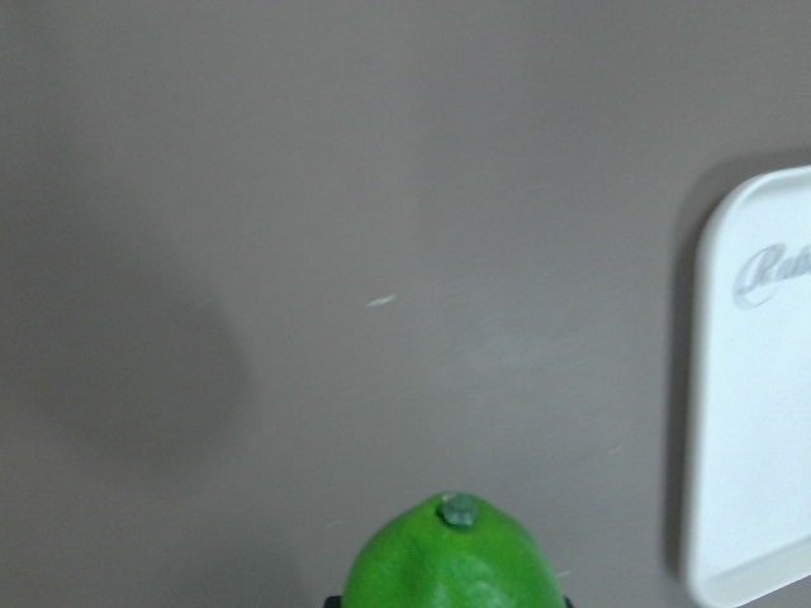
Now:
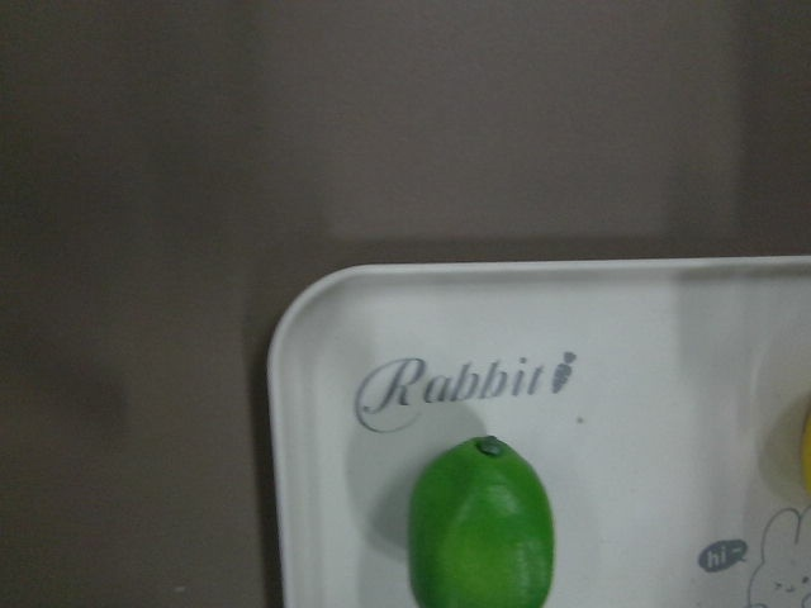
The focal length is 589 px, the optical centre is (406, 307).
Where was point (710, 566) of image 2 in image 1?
out of view
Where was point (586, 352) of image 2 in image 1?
out of view
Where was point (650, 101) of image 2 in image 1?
out of view
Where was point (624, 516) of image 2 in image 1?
out of view
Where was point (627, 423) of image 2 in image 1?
out of view
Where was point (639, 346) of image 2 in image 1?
out of view
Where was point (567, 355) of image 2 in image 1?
out of view
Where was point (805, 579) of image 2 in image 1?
out of view
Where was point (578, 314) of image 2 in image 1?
out of view
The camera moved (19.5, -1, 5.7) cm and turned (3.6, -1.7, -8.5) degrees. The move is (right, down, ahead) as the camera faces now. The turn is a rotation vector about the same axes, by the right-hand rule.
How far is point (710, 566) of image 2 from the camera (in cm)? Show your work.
In image 1: out of view, so can't triangulate
Estimated depth: about 27.3 cm
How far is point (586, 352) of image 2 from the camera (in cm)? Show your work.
In image 1: out of view, so can't triangulate
Estimated depth: about 23.2 cm
